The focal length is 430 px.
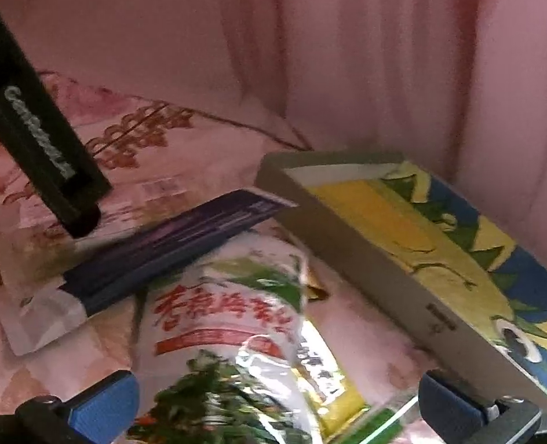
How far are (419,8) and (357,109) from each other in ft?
0.508

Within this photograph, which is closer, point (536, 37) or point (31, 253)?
point (31, 253)

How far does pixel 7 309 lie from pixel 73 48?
14.40 inches

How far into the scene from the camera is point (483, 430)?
7.1cm

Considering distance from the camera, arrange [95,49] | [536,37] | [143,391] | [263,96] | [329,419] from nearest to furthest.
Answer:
[143,391]
[329,419]
[536,37]
[95,49]
[263,96]

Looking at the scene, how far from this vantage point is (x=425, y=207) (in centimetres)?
48.4

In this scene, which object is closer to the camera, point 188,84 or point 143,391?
point 143,391

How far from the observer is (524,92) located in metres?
0.423

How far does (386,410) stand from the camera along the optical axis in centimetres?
21.3

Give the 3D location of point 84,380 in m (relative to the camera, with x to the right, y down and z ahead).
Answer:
(-0.087, 0.071, 0.175)

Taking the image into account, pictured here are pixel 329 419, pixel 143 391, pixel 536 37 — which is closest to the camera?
pixel 143 391

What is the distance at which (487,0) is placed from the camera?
392 millimetres

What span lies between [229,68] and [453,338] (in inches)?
16.56

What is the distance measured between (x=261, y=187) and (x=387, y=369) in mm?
177

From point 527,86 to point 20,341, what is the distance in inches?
20.61

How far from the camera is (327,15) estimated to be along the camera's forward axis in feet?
1.516

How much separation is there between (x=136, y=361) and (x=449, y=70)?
476mm

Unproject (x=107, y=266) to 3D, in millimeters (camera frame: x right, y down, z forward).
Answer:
(-86, 22, 212)

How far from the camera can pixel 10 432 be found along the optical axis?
0.235ft

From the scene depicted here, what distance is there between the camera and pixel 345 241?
30.4 cm

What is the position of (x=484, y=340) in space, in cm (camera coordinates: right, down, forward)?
(13.1, 7.1, 23.8)

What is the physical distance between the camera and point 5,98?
0.112m

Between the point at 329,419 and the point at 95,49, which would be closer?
the point at 329,419
